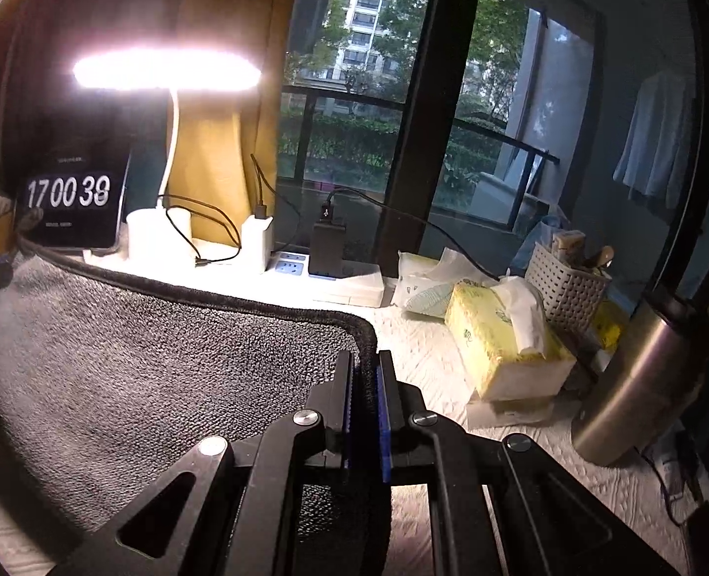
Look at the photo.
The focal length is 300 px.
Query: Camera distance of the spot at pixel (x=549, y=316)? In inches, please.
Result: Roughly 12.8 inches from the viewpoint.
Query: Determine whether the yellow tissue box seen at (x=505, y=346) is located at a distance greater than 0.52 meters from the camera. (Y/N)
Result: N
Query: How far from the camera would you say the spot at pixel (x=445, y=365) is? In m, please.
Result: It's 0.295 meters away.
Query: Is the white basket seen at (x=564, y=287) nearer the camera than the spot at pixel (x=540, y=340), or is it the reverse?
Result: The spot at pixel (x=540, y=340) is the nearer one.
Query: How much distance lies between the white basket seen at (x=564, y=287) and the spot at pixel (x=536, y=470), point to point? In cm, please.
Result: ~32.8 centimeters
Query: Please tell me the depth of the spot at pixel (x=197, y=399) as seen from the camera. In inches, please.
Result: That's 4.1 inches.
